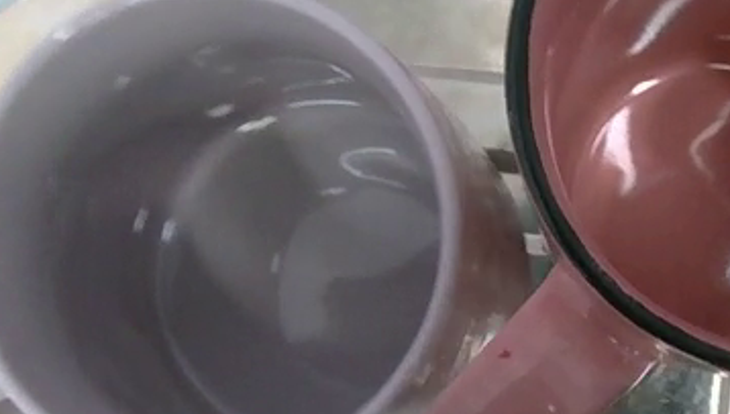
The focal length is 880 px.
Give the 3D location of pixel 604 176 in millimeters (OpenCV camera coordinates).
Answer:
(54, -7, 197)

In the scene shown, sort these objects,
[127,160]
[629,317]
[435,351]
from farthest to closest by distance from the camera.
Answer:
1. [127,160]
2. [435,351]
3. [629,317]

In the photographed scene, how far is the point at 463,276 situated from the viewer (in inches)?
5.97

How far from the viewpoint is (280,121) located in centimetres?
24.7

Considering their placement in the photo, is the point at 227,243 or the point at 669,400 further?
the point at 227,243

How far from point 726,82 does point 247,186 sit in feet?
0.41

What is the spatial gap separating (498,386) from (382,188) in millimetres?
114

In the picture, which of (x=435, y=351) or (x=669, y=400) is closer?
(x=435, y=351)

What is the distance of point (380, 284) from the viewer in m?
0.24

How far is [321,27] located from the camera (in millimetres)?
166

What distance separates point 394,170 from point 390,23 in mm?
43

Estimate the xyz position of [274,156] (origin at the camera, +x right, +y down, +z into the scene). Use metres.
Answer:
(-0.023, -0.013, 0.248)

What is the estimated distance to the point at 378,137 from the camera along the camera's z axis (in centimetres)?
24.2

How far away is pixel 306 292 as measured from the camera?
0.24 meters

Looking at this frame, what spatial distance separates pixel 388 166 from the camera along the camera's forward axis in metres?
0.24

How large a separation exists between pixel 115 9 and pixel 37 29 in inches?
4.50

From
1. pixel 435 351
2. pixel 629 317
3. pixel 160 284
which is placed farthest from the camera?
pixel 160 284

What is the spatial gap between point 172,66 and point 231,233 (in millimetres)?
69

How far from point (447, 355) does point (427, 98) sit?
0.04 meters

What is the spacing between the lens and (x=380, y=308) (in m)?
0.24

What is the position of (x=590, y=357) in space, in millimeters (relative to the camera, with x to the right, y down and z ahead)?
(34, 23, 128)

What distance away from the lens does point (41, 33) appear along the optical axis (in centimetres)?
27.8
